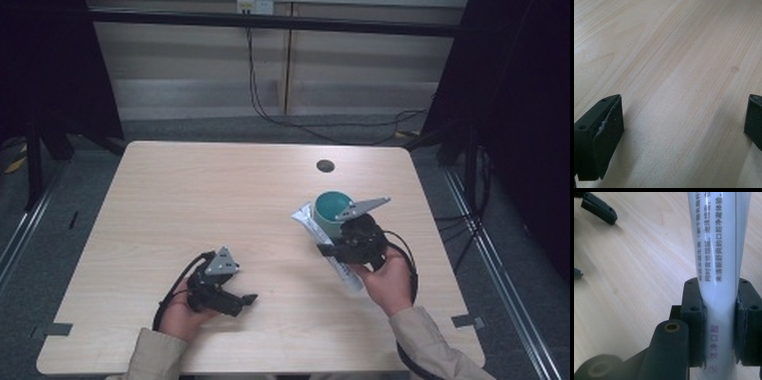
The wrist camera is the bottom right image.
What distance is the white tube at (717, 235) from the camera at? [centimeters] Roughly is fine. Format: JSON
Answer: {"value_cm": 7}
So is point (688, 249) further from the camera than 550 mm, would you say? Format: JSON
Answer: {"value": false}
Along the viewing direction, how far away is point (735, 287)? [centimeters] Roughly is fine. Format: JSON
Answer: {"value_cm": 8}
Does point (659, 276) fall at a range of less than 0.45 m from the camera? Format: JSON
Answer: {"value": true}
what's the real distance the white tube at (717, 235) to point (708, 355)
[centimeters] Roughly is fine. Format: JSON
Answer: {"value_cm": 5}
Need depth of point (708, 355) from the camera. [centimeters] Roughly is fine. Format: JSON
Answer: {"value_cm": 9}
